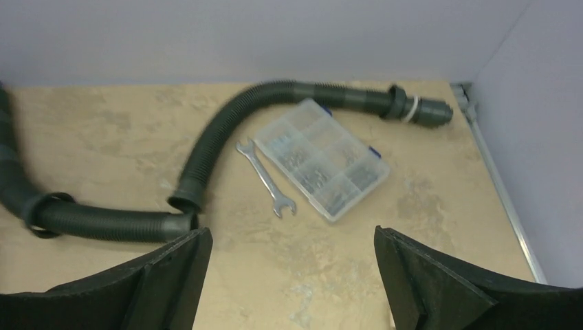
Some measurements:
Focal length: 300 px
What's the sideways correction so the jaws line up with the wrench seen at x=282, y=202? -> left by 2.2 centimeters
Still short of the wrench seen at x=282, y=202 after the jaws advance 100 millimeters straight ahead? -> yes
